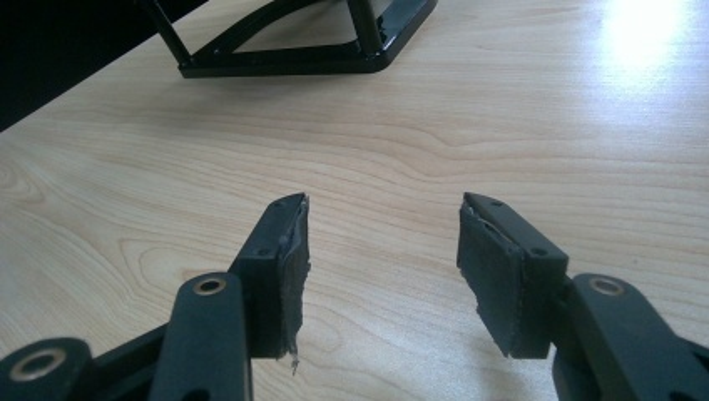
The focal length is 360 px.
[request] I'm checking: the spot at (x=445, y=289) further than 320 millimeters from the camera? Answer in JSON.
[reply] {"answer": false}
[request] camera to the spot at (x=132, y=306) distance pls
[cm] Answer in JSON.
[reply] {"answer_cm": 18.9}
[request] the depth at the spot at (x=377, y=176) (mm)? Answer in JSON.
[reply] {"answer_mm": 202}
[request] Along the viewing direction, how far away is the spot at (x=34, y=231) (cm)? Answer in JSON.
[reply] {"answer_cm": 27.5}
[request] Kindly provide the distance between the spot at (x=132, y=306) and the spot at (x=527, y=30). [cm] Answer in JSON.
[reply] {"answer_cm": 30.9}
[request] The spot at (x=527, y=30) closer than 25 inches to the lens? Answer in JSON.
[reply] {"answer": true}
